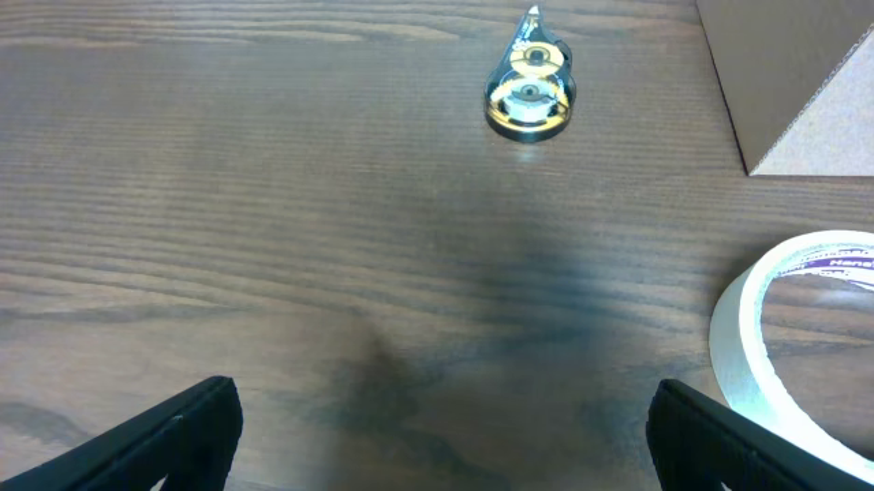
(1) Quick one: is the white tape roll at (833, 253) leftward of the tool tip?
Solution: Nope.
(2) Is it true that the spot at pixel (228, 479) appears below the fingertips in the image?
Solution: Yep.
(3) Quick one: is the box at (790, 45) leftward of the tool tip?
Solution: Nope.
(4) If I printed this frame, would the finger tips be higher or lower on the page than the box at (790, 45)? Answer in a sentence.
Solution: In the frame, the finger tips appear lower than the box at (790, 45).
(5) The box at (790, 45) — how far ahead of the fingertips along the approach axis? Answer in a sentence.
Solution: In the gripper's forward direction, the gap from the tips to the box at (790, 45) measures 11.9 cm.
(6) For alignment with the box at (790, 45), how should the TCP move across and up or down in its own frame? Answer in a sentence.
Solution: To center the box at (790, 45) on the tool axis, the gripper moves 13.7 cm right and 6.7 cm up.
